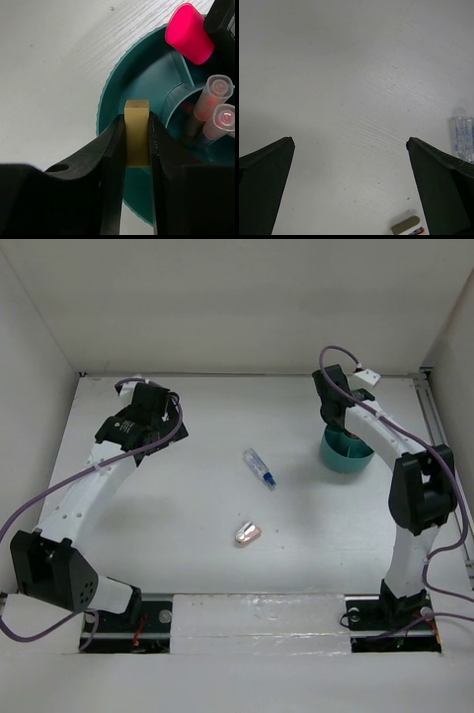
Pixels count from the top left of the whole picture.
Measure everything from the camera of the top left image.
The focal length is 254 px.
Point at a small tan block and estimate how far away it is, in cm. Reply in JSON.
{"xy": [137, 113], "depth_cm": 13.2}
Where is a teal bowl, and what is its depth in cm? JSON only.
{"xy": [129, 77], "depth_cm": 21.4}
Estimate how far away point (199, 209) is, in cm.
3.0
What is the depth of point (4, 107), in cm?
26.9
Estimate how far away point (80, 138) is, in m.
0.27
